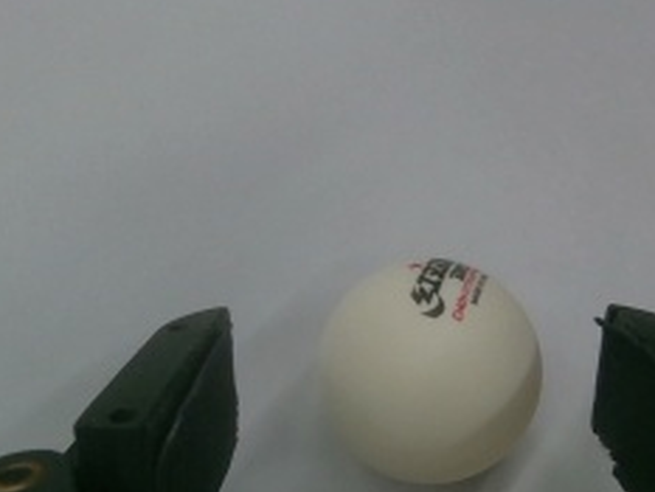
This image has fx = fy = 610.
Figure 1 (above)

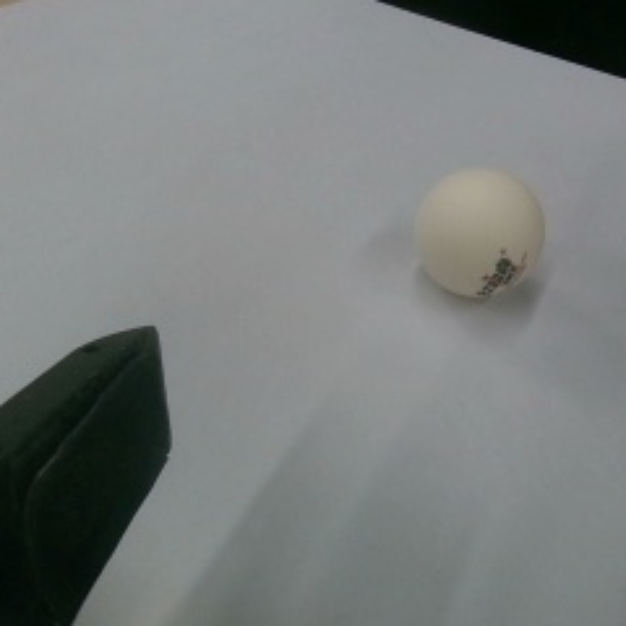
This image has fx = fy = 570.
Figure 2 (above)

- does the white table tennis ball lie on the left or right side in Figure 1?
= right
